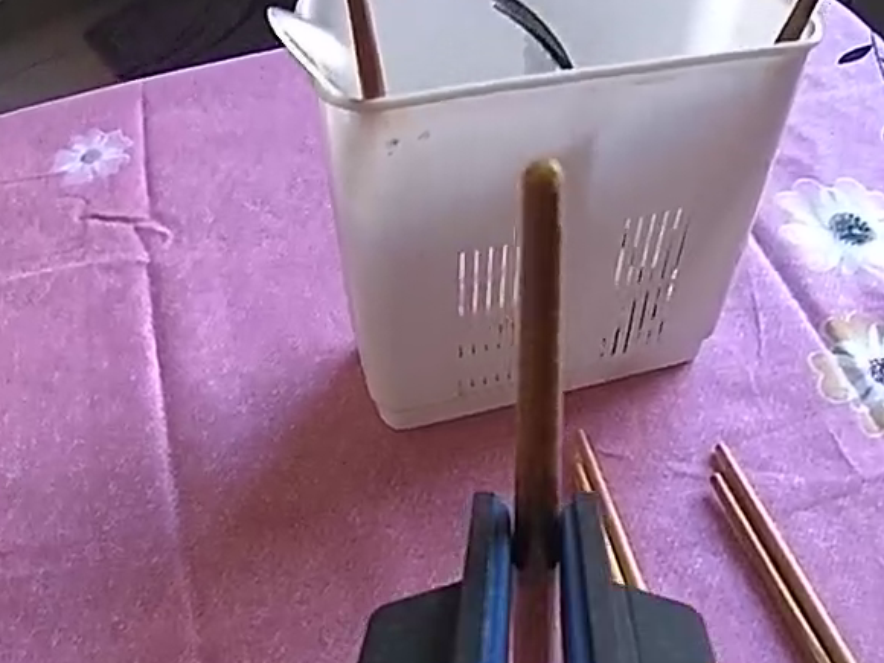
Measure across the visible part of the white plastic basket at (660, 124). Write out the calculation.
True span ~ 13.6 cm
Edge pixels: (336, 211), (790, 106)
Span in the image = sqrt((790 - 336)**2 + (211 - 106)**2) = 466 px
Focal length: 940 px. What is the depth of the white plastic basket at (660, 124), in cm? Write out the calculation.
Depth = focal length * true span / span in the image = 940 * 13.6 / 466 = 27.4 cm
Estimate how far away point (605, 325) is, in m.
0.330
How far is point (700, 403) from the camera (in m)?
0.361
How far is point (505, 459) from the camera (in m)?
0.341
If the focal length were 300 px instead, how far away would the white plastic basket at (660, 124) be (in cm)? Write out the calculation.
Depth = focal length * true span / span in the image = 300 * 13.6 / 466 = 8.8 cm
